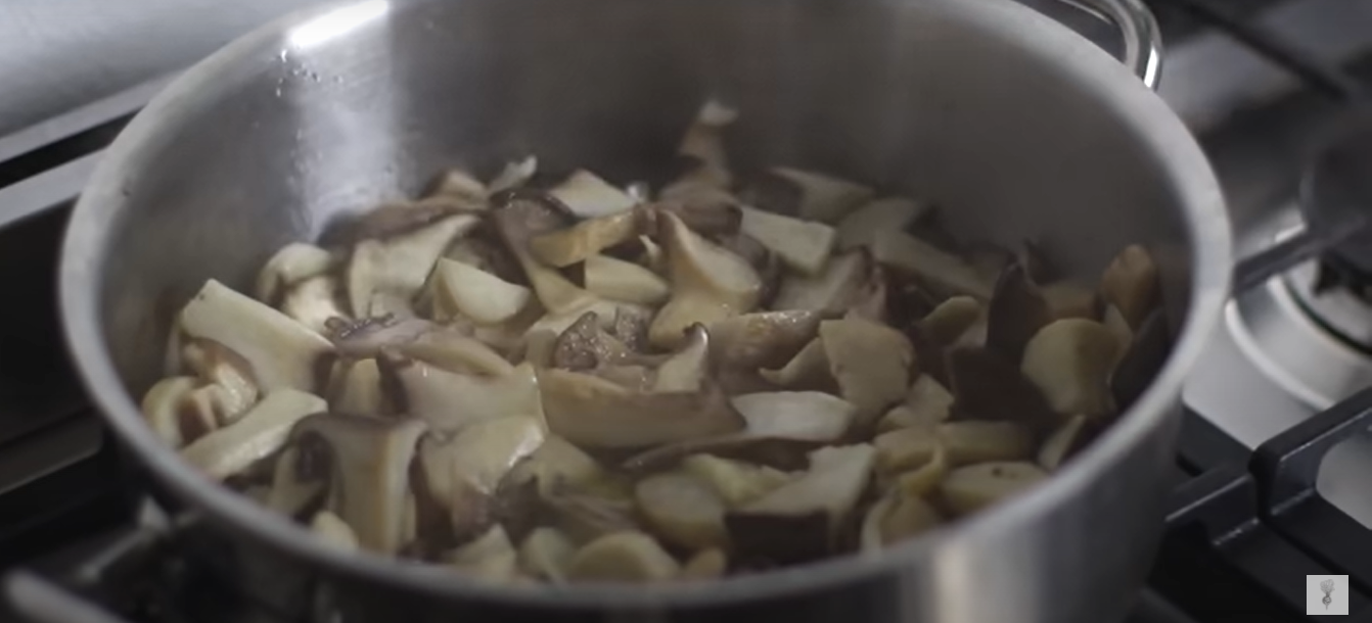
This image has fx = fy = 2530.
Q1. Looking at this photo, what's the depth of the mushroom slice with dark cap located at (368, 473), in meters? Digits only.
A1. 0.520

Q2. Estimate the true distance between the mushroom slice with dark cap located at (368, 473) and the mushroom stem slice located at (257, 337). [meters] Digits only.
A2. 0.069

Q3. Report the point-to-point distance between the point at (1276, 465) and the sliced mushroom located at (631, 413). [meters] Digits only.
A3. 0.139

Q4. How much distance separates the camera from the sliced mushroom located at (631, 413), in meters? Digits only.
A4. 0.547

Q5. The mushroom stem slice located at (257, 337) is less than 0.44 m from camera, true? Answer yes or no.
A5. No.

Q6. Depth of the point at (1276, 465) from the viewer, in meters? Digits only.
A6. 0.543

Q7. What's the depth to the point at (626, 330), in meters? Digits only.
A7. 0.598

